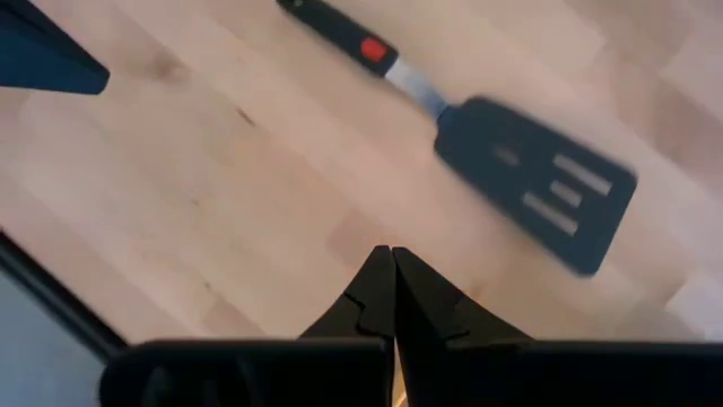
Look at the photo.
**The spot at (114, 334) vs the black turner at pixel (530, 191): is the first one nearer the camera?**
Nope

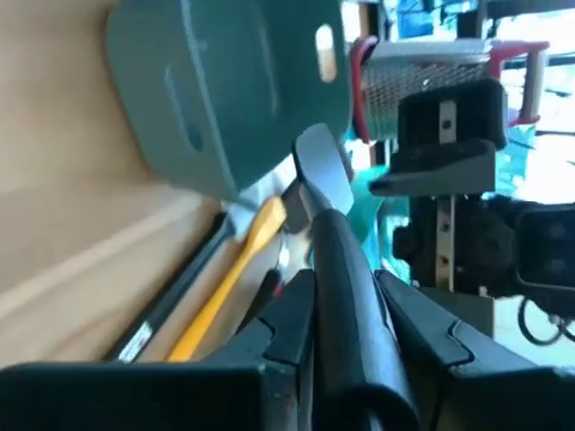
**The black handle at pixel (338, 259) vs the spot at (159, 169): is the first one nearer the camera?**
Yep

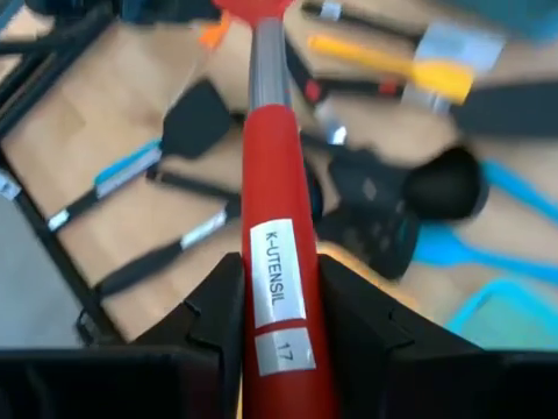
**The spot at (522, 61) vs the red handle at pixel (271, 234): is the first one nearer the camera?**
Nope

